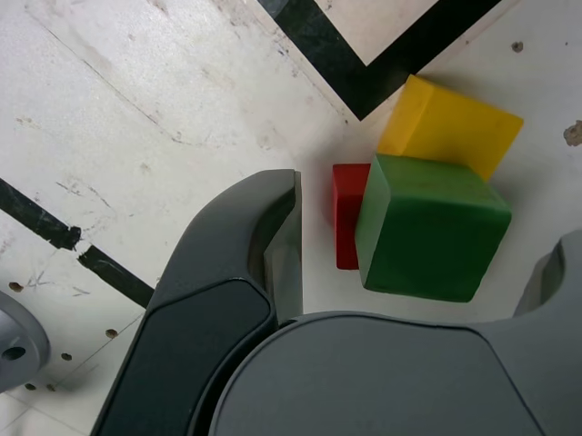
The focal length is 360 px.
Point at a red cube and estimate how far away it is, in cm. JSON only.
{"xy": [346, 213], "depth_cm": 16.3}
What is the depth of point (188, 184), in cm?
20.2
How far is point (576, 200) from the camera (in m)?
0.190
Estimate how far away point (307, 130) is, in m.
0.183
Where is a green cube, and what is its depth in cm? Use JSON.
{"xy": [432, 232], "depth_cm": 11.9}
